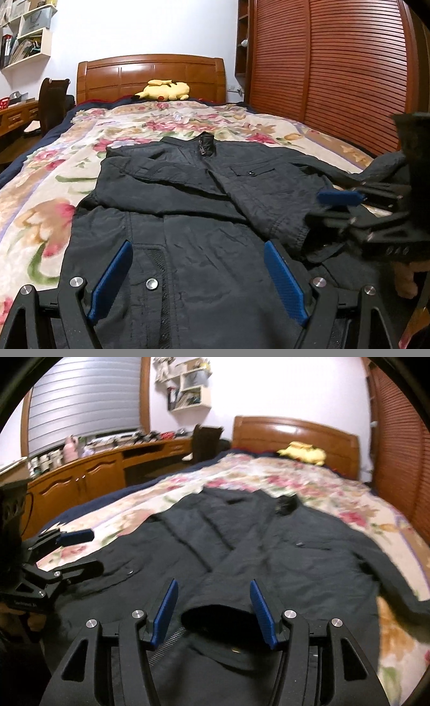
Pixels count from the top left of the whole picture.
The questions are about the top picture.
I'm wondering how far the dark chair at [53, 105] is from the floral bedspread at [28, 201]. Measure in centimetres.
~101.8 centimetres
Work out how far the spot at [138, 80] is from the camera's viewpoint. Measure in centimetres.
~153.8 centimetres
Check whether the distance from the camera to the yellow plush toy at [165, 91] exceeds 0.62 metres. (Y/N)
Y
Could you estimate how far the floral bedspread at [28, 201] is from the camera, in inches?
~10.6 inches
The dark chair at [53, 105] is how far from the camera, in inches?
~35.0 inches
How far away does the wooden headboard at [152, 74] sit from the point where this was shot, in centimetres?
~157.4 centimetres
